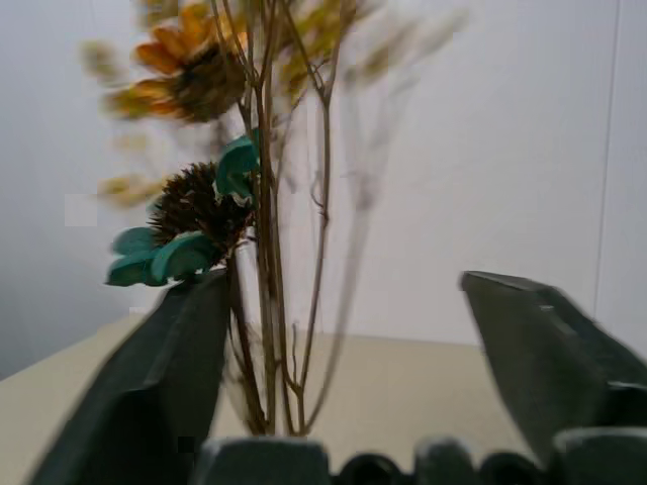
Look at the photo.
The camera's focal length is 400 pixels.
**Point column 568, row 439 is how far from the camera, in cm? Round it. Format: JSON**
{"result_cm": 5}

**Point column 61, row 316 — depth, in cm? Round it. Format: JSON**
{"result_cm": 86}

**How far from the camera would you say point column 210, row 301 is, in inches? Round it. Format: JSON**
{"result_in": 4}

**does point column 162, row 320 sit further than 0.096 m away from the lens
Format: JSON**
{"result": false}

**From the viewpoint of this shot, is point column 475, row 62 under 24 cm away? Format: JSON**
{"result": false}

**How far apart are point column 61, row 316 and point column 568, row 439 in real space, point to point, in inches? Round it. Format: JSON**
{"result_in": 40}

